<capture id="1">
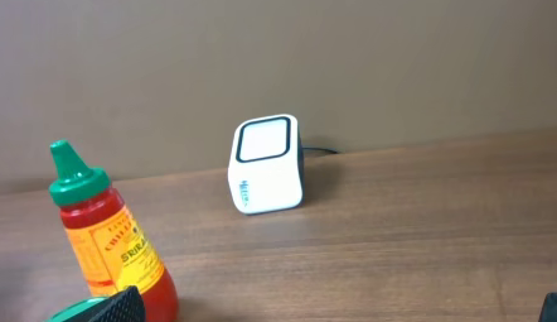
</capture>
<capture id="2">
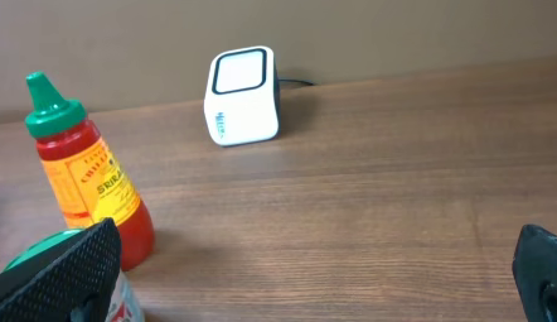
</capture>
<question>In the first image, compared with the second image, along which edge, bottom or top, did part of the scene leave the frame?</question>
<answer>Bottom.</answer>
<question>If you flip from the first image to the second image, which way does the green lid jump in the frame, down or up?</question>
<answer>Up.</answer>
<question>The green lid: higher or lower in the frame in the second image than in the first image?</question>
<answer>Higher.</answer>
